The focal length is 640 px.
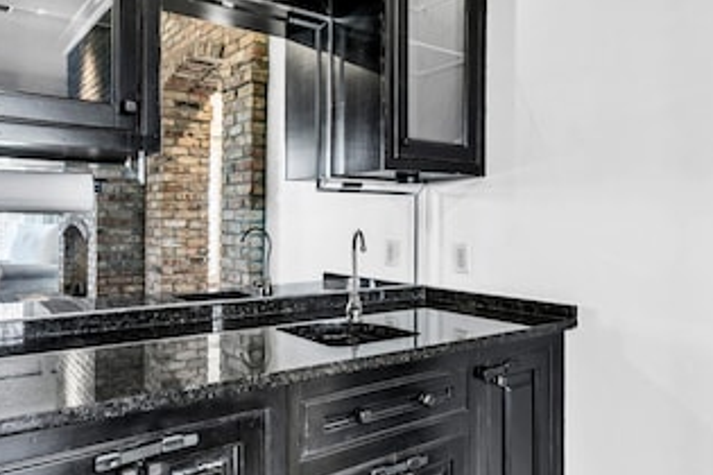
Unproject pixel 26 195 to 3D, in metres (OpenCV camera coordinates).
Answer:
(-0.80, -0.10, 1.49)

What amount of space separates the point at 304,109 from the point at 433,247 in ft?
2.58

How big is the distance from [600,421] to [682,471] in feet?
0.92

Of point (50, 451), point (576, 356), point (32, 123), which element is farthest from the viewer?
point (576, 356)

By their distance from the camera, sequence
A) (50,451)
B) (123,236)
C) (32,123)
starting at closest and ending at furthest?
1. (50,451)
2. (32,123)
3. (123,236)

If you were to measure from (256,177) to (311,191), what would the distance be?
0.90 feet

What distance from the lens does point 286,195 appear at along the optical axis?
97.6 inches

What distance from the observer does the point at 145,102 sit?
5.10ft

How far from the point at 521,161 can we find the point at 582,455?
1.05m

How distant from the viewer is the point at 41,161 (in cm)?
157

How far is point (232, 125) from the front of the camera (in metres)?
2.28

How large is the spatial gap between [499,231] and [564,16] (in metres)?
0.79

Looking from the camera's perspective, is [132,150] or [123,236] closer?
[132,150]

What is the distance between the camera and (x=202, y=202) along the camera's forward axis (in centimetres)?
214

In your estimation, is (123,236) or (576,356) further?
(576,356)

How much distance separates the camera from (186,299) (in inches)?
79.0

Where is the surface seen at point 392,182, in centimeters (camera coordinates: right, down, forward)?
(14, -22, 257)

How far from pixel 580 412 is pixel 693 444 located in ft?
1.24

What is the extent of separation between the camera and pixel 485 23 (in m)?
2.50

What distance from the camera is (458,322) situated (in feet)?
7.30

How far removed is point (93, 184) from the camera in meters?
1.71

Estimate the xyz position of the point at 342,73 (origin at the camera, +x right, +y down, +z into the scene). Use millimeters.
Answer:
(-58, -603, 2351)

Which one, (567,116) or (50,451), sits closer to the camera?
(50,451)
